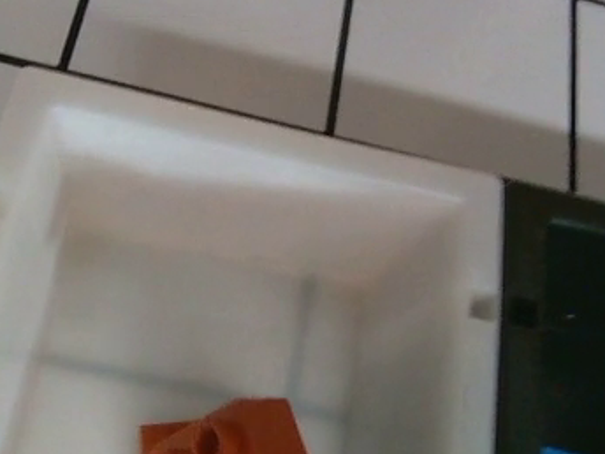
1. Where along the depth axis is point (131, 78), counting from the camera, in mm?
251 millimetres
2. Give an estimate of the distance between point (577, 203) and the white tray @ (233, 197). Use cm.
8.8 centimetres
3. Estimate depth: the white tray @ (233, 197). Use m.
0.184 metres
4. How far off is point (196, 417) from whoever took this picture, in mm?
213 millimetres
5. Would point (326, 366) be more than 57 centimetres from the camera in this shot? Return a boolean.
False
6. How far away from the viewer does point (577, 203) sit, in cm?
18.0 centimetres
